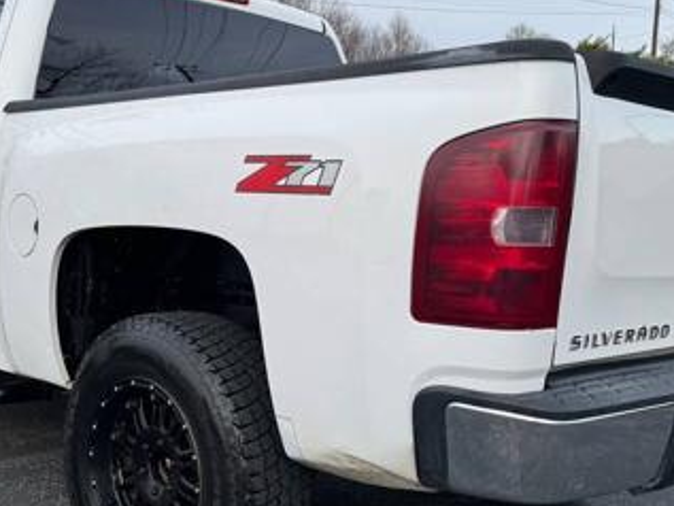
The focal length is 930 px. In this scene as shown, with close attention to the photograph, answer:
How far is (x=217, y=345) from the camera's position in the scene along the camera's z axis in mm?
2568

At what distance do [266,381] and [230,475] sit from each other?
28 centimetres

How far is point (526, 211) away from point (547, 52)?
0.34m

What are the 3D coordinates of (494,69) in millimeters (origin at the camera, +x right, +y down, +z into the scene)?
(333, -391, 2073)

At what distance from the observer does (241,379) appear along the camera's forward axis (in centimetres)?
250

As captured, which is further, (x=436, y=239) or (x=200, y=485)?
(x=200, y=485)

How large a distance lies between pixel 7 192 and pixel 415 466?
177 centimetres

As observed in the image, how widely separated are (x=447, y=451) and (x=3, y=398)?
189 centimetres

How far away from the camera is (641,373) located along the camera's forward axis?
7.78 feet

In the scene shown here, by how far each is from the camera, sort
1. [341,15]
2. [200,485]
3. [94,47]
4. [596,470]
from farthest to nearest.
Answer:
[341,15]
[94,47]
[200,485]
[596,470]

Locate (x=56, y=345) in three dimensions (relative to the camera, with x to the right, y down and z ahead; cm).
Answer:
(-94, 31, 302)

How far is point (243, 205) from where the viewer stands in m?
2.42

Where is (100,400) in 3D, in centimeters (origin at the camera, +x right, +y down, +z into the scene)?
(-73, 46, 281)

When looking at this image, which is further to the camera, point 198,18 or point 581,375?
point 198,18

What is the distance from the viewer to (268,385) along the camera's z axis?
248 cm

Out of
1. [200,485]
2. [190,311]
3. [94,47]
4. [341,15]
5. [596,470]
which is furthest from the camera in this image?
[341,15]

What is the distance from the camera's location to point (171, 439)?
2.67 meters

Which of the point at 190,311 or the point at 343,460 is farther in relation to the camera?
the point at 190,311

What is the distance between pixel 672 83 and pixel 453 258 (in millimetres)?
749

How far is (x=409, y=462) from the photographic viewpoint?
2.17 m

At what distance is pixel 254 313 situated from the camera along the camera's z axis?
314 cm

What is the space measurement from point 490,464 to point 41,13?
237 centimetres

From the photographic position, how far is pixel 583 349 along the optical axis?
2234 mm
